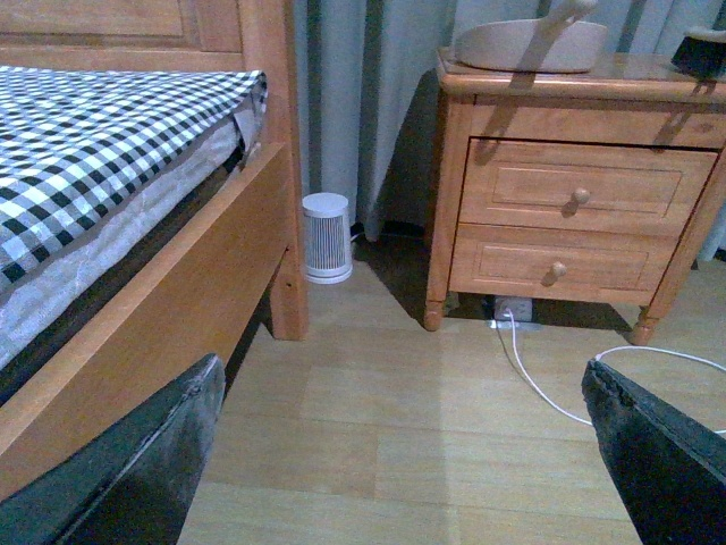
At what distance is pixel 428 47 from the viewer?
94.0 cm

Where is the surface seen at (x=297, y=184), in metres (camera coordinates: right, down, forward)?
(-0.108, -0.159, 0.762)

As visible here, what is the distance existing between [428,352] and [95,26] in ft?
2.43

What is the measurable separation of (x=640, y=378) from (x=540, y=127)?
0.47 m

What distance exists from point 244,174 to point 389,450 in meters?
0.46

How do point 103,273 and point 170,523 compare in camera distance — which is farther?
point 103,273

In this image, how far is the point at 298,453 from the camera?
688 mm

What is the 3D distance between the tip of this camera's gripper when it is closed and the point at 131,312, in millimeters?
265

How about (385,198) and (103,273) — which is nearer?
(103,273)

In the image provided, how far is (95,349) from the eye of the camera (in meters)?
0.28

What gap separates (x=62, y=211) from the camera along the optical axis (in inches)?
10.73

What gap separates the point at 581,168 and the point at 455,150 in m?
0.20

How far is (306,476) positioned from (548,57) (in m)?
0.70

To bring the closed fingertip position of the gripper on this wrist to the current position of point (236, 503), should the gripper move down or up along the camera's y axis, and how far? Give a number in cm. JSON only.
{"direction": "down", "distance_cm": 28.7}

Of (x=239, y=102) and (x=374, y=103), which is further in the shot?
(x=374, y=103)

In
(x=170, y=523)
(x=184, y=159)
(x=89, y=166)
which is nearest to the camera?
(x=170, y=523)

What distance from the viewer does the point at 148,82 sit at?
0.53 meters

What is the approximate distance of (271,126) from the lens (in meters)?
0.67

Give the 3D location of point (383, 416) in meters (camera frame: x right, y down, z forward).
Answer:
(0.036, 0.227, 0.750)

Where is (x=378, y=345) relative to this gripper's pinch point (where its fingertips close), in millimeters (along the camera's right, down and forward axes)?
(23, 110, 792)

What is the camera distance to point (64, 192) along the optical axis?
278 mm

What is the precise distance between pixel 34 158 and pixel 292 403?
0.56m

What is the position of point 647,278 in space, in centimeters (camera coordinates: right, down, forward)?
(50.8, 0.0, 80.1)

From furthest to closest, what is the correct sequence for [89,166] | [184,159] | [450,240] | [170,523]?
1. [450,240]
2. [184,159]
3. [89,166]
4. [170,523]

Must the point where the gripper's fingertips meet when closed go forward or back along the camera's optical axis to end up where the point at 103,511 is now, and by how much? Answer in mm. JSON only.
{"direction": "back", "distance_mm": 41}

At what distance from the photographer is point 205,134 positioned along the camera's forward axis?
0.47 metres

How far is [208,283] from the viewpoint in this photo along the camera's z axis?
0.43 metres
